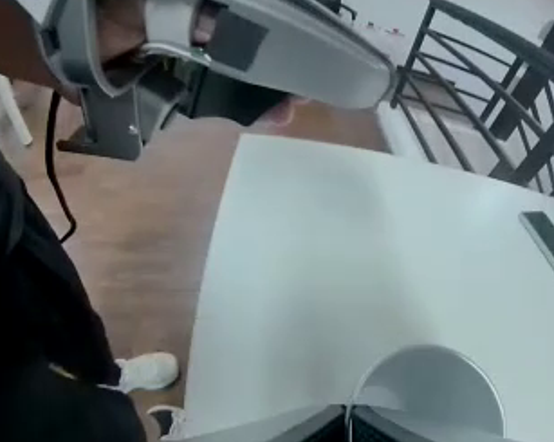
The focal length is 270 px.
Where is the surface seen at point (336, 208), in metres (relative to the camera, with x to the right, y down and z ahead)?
(0.065, -0.015, 0.302)

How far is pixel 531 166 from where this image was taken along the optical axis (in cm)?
68.3

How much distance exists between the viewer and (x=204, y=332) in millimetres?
208

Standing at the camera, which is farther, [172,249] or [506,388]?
[172,249]

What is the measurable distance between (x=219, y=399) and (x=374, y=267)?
0.181m

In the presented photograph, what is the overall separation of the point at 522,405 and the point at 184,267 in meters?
1.261

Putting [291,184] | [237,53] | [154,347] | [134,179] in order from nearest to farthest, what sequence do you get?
[237,53] < [291,184] < [154,347] < [134,179]

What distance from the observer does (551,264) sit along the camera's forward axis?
10.21 inches

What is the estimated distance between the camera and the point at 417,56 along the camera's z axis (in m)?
1.683

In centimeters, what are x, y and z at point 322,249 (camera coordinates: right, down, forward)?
(4.3, 2.8, 26.3)

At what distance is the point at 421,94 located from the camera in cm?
153.3

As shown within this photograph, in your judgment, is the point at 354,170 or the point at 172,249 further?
the point at 172,249

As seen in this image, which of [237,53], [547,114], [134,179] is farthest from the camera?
[547,114]

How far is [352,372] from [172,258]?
47.56 inches

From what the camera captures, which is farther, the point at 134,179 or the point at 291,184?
the point at 134,179

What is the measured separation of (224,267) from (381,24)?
11.243 feet

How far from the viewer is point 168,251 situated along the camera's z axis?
1.289 m

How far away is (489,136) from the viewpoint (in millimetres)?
924

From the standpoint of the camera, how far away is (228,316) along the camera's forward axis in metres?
0.217

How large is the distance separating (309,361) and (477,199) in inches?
13.36

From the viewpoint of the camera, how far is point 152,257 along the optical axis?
4.160ft

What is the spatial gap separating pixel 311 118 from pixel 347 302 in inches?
80.45

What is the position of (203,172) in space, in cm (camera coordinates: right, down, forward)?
(-43.4, -28.7, 165.3)
